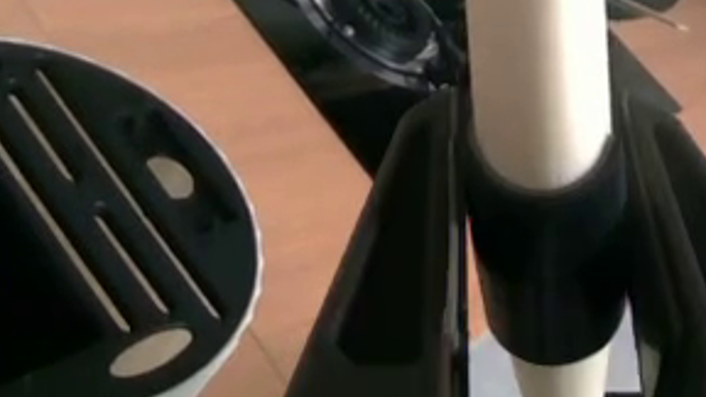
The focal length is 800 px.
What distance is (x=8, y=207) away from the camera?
0.827ft

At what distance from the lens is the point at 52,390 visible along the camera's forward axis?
0.700 feet

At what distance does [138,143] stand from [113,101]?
0.017 meters

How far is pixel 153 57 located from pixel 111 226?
37.1 cm

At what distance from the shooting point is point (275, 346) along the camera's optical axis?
513 millimetres

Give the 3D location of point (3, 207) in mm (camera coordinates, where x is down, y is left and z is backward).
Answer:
(2, 101, -253)

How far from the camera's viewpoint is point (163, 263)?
0.851 ft

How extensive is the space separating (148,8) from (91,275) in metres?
0.436

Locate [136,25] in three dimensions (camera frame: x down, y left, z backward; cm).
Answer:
(-13.0, 15.9, -62.2)

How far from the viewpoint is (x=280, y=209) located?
588 millimetres

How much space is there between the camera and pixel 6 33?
547mm

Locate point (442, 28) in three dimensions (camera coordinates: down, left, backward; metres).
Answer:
(-0.184, -0.098, -0.853)

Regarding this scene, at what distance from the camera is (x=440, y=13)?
0.869 meters

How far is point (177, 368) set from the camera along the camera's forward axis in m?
0.235

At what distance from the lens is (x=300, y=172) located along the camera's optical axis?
624 mm
